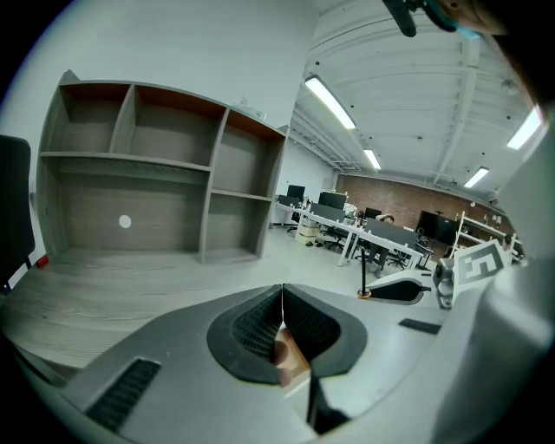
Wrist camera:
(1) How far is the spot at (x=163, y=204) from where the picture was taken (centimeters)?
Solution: 39.6 centimeters or so.
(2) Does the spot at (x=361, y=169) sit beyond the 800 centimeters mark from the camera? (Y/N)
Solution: N
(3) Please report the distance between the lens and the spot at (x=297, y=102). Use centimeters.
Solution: About 194.0 centimeters from the camera.
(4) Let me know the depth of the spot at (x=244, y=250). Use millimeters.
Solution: The depth is 634 millimeters.
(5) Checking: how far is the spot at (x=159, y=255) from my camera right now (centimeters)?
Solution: Roughly 39.3 centimeters from the viewpoint.
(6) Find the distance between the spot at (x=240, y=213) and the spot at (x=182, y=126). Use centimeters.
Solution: 43.4 centimeters
